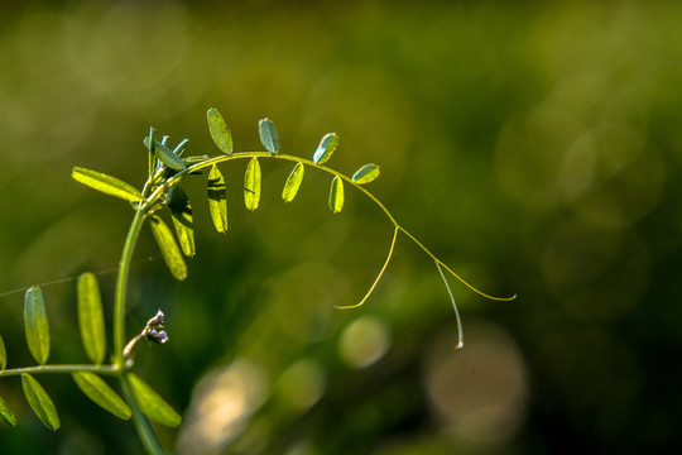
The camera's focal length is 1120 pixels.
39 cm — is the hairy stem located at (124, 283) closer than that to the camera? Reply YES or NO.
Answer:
YES
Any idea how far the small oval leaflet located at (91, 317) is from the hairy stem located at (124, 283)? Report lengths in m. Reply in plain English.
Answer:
Measured in 3D, the distance from the small oval leaflet located at (91, 317) to the hairy stem located at (124, 283) is 0.015 m.
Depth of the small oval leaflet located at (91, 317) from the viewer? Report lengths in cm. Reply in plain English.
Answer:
The depth of the small oval leaflet located at (91, 317) is 18.1 cm.
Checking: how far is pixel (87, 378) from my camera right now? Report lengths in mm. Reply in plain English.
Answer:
The range from the camera to pixel (87, 378) is 185 mm.
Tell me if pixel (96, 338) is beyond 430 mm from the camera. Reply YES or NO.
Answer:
NO
